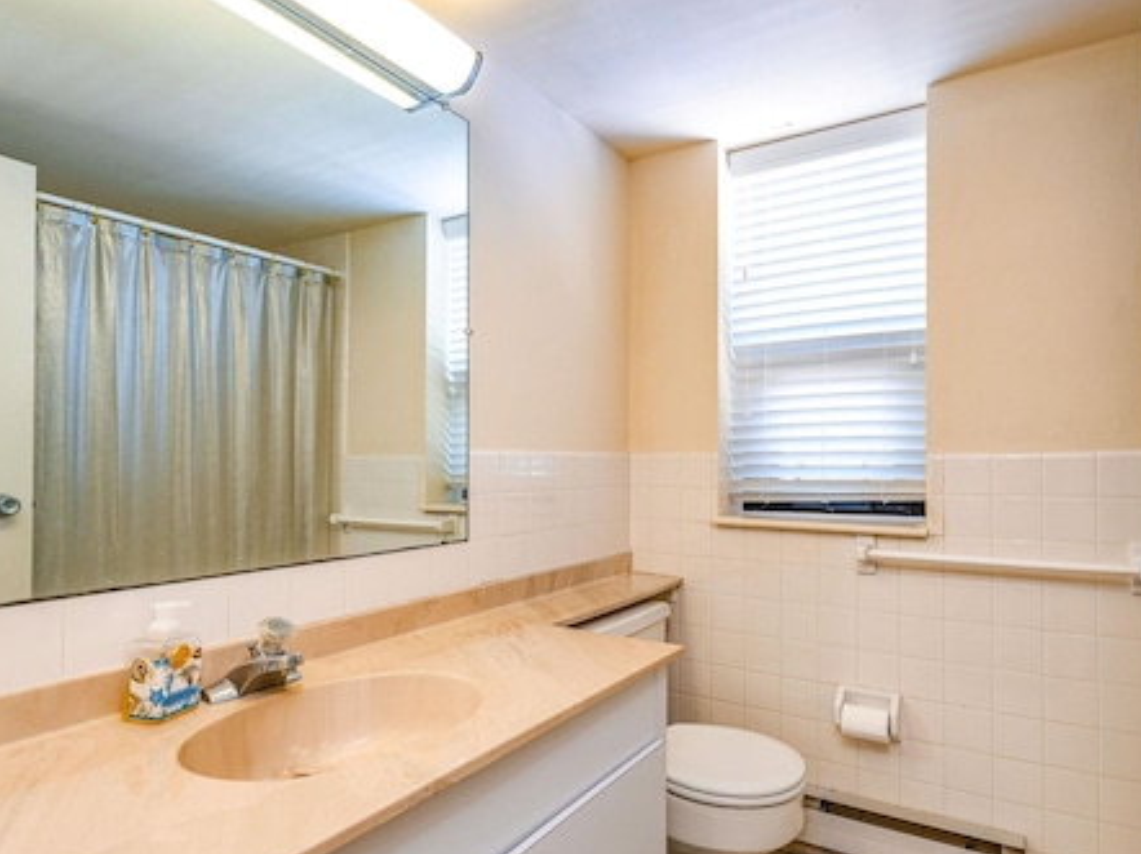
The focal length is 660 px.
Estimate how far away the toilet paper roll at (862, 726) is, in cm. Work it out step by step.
Edges: (837, 721), (892, 730)
True size ≈ 15.3 cm
Size in pixels = √((892 - 837)² + (730 - 721)²) = 56 px
Distance = focal length · true size / size in pixels = 660 · 15.3 / 56 = 180.3 cm
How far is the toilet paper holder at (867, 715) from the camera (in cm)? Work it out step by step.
Edges: (834, 715), (899, 715)
True size ≈ 18.7 cm
Size in pixels = 899 - 834 = 65 px
Distance = focal length · true size / size in pixels = 660 · 18.7 / 65 = 189.9 cm
